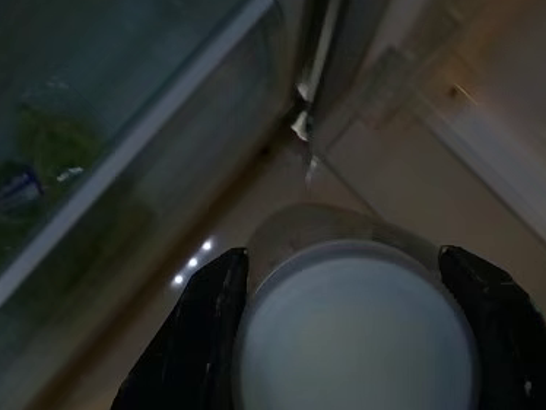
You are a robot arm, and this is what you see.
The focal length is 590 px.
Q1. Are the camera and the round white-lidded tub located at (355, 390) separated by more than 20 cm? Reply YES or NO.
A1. NO

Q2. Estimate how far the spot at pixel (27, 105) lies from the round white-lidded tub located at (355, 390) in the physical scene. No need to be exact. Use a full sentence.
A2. The Euclidean distance from the round white-lidded tub located at (355, 390) to the spot at pixel (27, 105) measures 40 cm.

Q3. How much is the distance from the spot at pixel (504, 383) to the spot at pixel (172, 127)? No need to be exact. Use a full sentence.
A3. The estimated distance from the spot at pixel (172, 127) to the spot at pixel (504, 383) is 34 cm.

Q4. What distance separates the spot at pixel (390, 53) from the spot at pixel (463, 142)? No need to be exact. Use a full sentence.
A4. Between the spot at pixel (390, 53) and the spot at pixel (463, 142), the distance is 6 cm.

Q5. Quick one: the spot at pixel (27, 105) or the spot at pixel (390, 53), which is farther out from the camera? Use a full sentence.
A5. Given the spot at pixel (390, 53) and the spot at pixel (27, 105), the farther one from the lens is the spot at pixel (27, 105).

